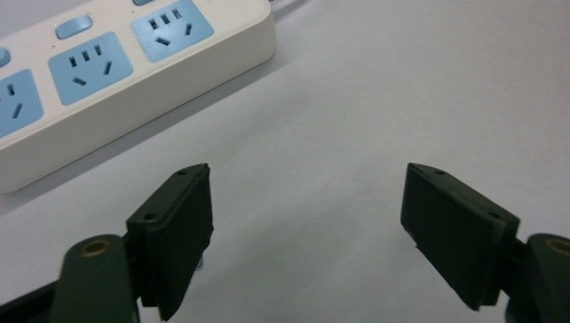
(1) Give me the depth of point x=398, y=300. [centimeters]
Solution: Its depth is about 11.8 centimeters.
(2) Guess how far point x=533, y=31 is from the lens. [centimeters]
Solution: 17.4 centimeters from the camera.
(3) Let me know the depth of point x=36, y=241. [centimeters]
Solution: It's 13.3 centimeters away.
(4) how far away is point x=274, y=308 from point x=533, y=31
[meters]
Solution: Approximately 0.213 meters.
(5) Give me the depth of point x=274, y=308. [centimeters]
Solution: 11.9 centimeters, roughly.
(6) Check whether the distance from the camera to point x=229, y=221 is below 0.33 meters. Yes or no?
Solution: Yes
